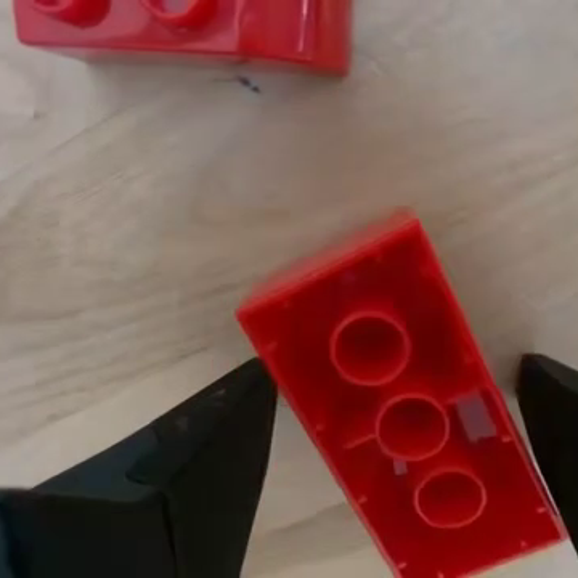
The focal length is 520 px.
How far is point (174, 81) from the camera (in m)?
0.091
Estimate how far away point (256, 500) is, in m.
0.094
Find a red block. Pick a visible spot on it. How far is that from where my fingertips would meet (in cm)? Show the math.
Where the fingertips would meet: at (394, 384), depth ≈ 11.0 cm
Red block: at (354, 323), depth ≈ 9.2 cm
Ahead = object depth − fingertip depth = 9.2 − 11.0 = -1.8 cm
Right of the fingertips ≈ -0.9 cm
Down from the fingertips ≈ -1.4 cm
Distance = √(ahead² + right² + down²) = √((-1.8)² + (-0.9)² + (-1.4)²) = 2.5 cm
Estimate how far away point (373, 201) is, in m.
0.098
